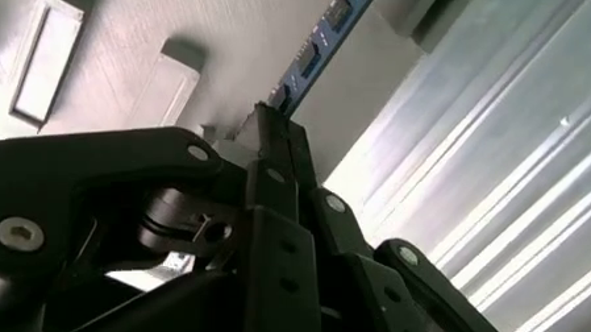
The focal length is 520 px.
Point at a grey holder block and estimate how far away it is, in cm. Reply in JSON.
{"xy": [62, 7], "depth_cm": 18.5}
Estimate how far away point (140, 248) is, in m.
0.113
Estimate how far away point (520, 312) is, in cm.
28.1
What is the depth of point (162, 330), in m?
0.075
